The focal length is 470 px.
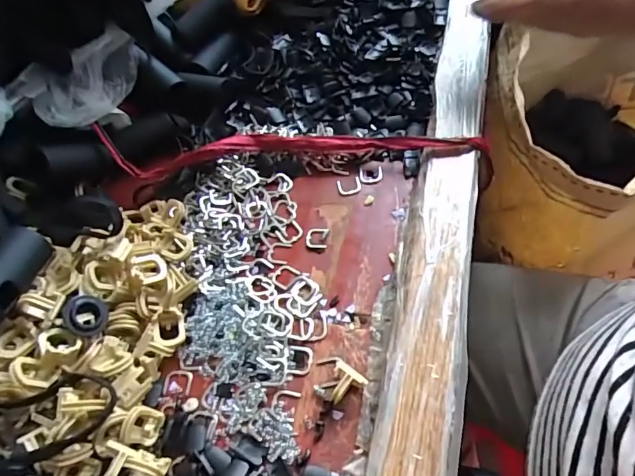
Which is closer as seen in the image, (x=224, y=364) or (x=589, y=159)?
(x=224, y=364)

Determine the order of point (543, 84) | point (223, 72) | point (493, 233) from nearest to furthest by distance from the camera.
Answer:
point (223, 72) < point (493, 233) < point (543, 84)

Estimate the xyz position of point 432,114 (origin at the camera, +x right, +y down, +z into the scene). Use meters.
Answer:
(0.101, -0.109, 0.418)

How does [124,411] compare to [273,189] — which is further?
[273,189]

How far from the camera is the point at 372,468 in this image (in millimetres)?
266

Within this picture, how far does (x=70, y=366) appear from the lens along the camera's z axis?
0.296m

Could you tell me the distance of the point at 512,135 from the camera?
45.9 cm

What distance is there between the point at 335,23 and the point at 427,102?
0.136 meters

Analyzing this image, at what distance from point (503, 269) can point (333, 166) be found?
20.8cm

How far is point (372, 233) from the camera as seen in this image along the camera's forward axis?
37.1 cm

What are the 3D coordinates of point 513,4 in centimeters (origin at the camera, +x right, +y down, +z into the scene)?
(14.8, -17.6, 35.8)

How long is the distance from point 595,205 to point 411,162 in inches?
6.35

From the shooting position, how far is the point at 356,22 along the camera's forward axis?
1.572 ft

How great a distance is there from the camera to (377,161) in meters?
0.412

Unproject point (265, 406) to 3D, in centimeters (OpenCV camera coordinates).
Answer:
(-3.4, 10.8, 30.5)

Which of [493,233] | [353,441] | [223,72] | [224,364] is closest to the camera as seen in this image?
[353,441]

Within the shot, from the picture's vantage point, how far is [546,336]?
405 millimetres

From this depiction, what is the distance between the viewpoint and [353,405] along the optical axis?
301 millimetres

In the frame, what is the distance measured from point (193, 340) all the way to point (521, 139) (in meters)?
0.342

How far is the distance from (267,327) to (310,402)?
0.059 m

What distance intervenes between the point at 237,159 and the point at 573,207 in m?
0.302

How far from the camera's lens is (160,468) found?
286 millimetres

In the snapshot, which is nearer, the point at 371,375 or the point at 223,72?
the point at 371,375
